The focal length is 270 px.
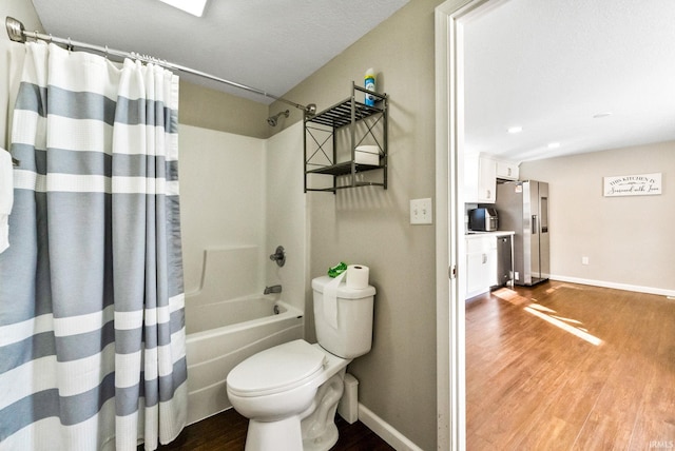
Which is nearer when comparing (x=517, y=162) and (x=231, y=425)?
(x=231, y=425)

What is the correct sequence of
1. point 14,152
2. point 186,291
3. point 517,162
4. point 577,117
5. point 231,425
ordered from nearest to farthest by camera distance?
1. point 14,152
2. point 231,425
3. point 186,291
4. point 577,117
5. point 517,162

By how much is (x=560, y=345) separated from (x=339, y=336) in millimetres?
2269

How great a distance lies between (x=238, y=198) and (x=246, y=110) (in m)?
0.79

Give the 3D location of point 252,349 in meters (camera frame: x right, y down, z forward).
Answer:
(-0.53, 0.77, 1.69)

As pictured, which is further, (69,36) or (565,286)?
(565,286)

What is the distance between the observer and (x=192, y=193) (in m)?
2.16

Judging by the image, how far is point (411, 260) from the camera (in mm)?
1294

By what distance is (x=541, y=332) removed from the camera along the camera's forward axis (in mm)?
2672

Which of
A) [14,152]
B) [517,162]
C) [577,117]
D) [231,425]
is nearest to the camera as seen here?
[14,152]

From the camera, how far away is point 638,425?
148cm

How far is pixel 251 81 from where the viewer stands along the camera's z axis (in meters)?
2.09

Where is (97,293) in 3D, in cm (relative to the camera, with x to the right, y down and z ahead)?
(-102, 29, 115)

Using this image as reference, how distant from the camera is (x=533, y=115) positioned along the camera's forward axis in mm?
2811

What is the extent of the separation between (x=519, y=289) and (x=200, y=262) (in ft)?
14.8

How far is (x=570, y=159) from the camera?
4.62 m

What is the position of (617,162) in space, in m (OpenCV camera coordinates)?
(4.31, -0.97, 4.18)

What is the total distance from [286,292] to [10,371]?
4.59 feet

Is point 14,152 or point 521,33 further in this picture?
point 521,33

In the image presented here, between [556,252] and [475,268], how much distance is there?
2262mm

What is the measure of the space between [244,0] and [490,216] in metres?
4.32

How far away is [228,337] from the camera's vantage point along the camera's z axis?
1.60 m

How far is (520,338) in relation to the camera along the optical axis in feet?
8.34
